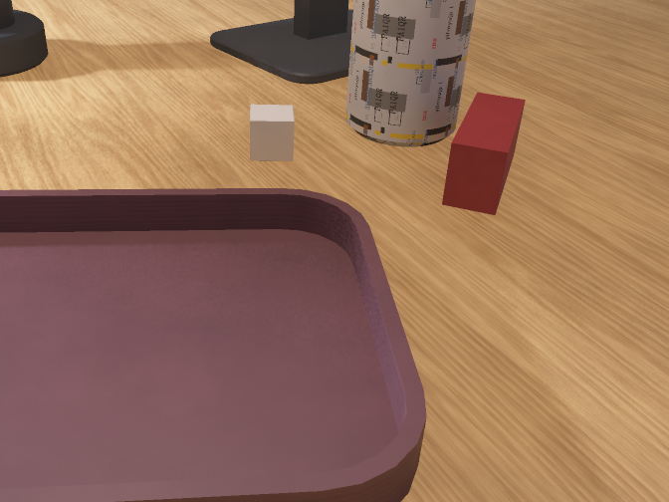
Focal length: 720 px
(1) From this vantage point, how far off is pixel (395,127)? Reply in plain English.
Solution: Estimated at 55.1 centimeters.
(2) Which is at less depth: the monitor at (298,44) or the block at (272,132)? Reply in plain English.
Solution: The block is in front.
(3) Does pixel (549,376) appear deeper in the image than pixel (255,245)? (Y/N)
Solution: N
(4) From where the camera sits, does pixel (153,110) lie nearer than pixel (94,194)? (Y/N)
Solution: N
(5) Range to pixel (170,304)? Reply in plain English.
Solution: It's 37.0 centimeters away.
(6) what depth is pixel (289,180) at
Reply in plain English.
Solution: Estimated at 50.4 centimeters.
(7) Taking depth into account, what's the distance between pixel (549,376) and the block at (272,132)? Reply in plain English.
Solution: About 26.7 centimeters apart.
